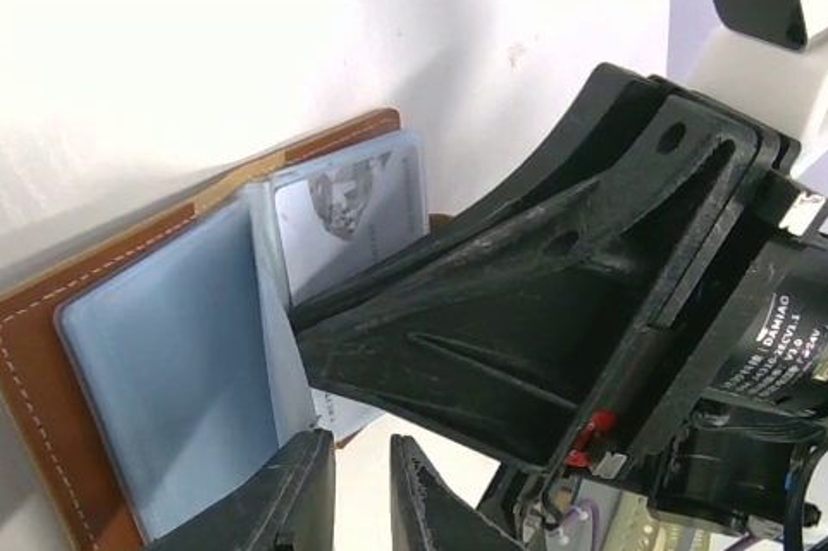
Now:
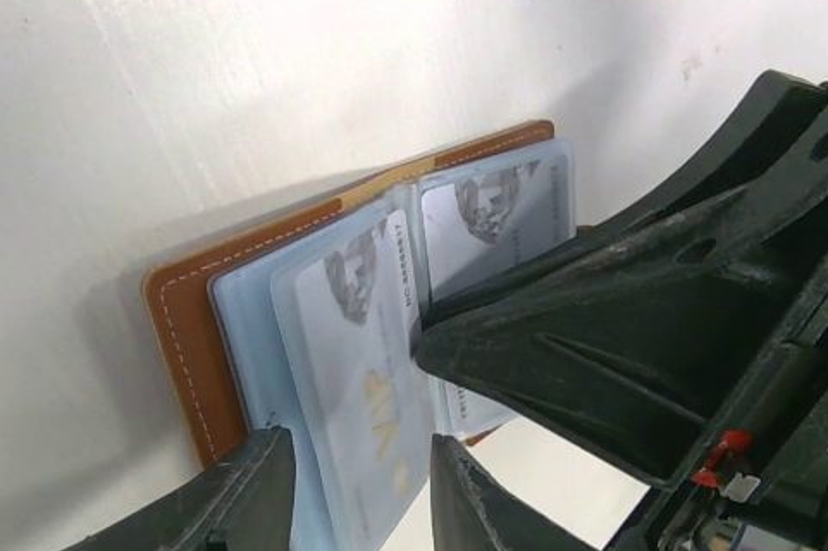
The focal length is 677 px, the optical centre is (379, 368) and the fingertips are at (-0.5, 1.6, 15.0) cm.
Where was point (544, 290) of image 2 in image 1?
[414, 289]
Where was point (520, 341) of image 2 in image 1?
[393, 343]
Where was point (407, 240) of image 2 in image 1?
[263, 242]
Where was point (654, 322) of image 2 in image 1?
[525, 317]
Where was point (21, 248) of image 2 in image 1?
out of view
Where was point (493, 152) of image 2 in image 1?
[343, 144]
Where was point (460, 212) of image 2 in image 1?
[315, 209]
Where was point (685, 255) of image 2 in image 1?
[550, 248]
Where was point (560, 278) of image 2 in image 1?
[427, 275]
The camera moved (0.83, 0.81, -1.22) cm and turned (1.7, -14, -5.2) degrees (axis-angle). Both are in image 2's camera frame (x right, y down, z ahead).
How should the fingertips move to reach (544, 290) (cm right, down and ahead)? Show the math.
In image 1: (414, 289)
Lens distortion: small
Without the rotation = (414, 289) rotated by (-1.7, 14, 5.2) degrees = (591, 318)
Disparity in x = 591 - 544 = 47 px
Pixels from centre = 591 - 379 = 212 px
Depth = (focal length * move right - pixels from centre * move ahead) / disparity = (677 * 0.83 - 212 * (-1.22)) / 47 = (561.91 - (-258.64)) / 47 = 820.55 / 47 = 17.5 cm
Right of the camera = (x - centre x) * depth / focal length = (544 - 379) * 17.5 / 677 = 4.3 cm
Down from the camera = (y - centre y) * depth / focal length = (290 - 368) * 17.5 / 677 = -2.0 cm
Offset = (right, down, depth) - fingertips = (4.3, -2.0, 17.5) - (-0.5, 1.6, 15.0) = (4.8, -3.6, 2.5) cm
If I closed now, would that point be between the fingertips? no
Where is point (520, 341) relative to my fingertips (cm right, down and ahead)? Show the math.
In image 1: (393, 343)
Lens distortion: small
Without the rotation = (393, 343) rotated by (-1.7, 14, 5.2) degrees = (564, 372)
Disparity in x = 564 - 520 = 44 px
Pixels from centre = 564 - 379 = 185 px
Depth = (focal length * move right - pixels from centre * move ahead) / disparity = (677 * 0.83 - 185 * (-1.22)) / 44 = (561.91 - (-225.7)) / 44 = 787.61 / 44 = 17.9 cm
Right of the camera = (x - centre x) * depth / focal length = (520 - 379) * 17.9 / 677 = 3.7 cm
Down from the camera = (y - centre y) * depth / focal length = (341 - 368) * 17.9 / 677 = -0.7 cm
Offset = (right, down, depth) - fingertips = (3.7, -0.7, 17.9) - (-0.5, 1.6, 15.0) = (4.2, -2.3, 2.9) cm
If I closed now, would that point be between the fingertips? no
